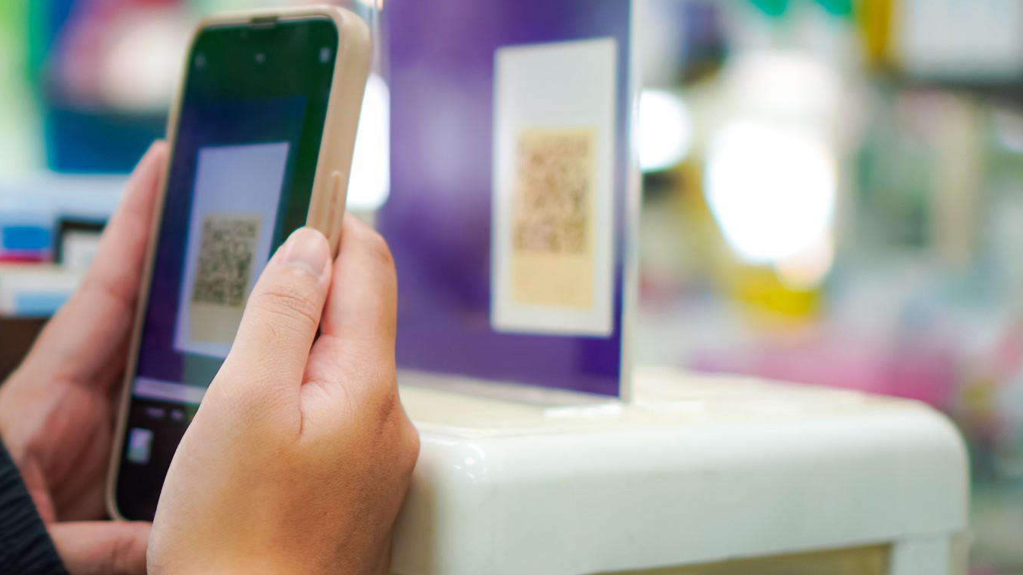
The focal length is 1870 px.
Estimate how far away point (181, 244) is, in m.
0.63
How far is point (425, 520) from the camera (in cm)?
54.5
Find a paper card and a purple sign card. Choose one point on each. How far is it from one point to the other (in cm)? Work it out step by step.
Paper card: pixel (552, 188), depth ≈ 64.3 cm
Purple sign card: pixel (515, 134), depth ≈ 65.3 cm
Offset across the image ≈ 2.3 cm
Depth offset = 65.3 − 64.3 = 1.0 cm
Total distance = √(offset across the image² + depth offset²) = √(2.3² + 1.0²) = 2.5 cm
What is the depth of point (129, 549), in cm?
59.8
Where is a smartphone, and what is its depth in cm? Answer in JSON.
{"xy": [234, 212], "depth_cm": 61.0}
